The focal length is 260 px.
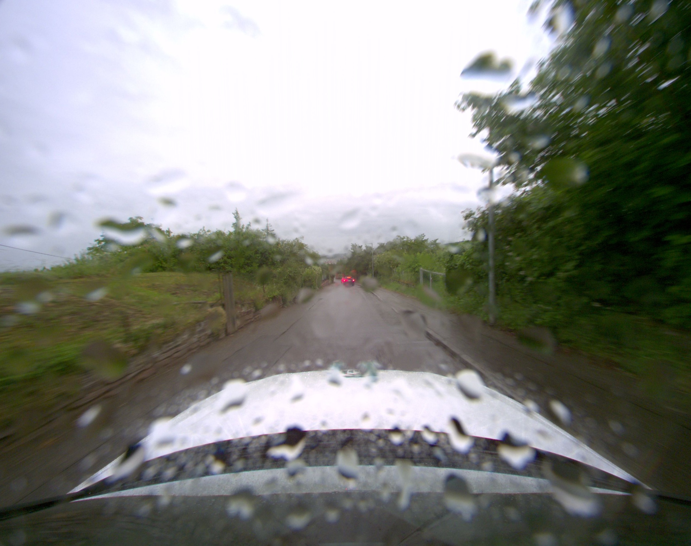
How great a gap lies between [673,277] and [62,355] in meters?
7.38

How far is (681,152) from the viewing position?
255 cm

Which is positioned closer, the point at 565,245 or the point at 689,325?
the point at 689,325

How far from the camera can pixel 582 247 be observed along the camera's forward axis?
4.56m

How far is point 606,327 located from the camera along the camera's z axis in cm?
398

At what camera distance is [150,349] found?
161 inches

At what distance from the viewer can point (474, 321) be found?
7.25 metres

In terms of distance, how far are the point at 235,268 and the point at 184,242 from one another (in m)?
4.42

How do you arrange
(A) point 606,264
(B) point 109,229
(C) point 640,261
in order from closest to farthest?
(C) point 640,261 → (A) point 606,264 → (B) point 109,229

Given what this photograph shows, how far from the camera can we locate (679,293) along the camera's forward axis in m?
2.97

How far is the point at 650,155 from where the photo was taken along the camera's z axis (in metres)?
2.54

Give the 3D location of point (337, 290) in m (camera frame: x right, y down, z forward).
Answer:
(-1.28, 1.99, 26.70)

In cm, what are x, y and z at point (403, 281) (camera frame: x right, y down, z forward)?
(447, 86, 2191)

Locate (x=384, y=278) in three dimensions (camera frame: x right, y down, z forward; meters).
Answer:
(3.90, 0.87, 29.88)

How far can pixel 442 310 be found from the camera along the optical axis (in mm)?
9584

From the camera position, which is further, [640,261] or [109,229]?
[109,229]

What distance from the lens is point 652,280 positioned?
3.92m

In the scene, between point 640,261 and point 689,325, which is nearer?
point 689,325

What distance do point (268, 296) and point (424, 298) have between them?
7960 mm

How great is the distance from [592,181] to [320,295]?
61.0 ft

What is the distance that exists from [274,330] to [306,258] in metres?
8.16

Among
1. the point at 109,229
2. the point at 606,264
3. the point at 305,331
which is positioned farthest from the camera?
the point at 109,229

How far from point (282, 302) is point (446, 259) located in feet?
25.5
